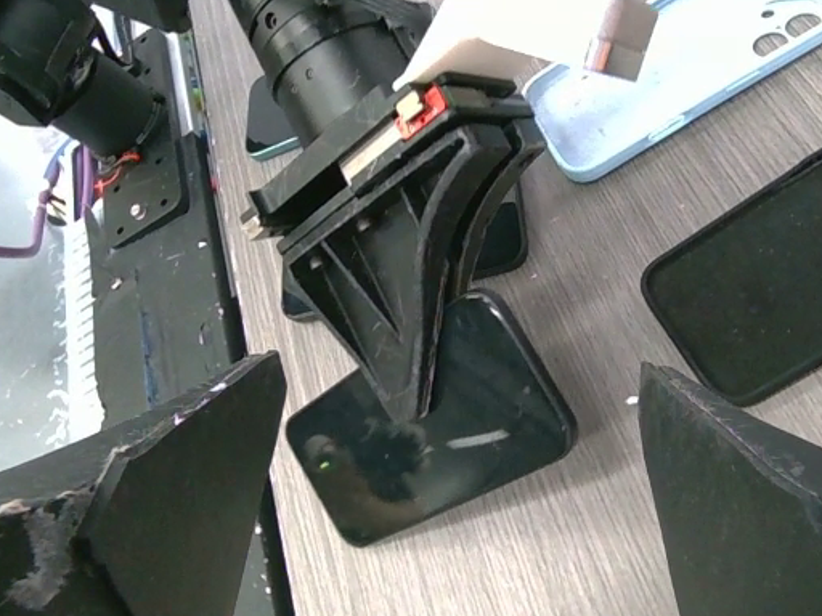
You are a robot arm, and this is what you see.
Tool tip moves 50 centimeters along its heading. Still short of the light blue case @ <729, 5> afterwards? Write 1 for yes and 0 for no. 0
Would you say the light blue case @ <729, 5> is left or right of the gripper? Right
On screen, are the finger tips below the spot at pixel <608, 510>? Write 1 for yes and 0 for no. 0
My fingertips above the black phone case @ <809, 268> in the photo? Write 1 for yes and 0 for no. 0
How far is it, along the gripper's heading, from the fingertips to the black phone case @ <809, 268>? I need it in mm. 113 millimeters
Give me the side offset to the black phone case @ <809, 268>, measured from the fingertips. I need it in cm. 14.6 centimeters to the right
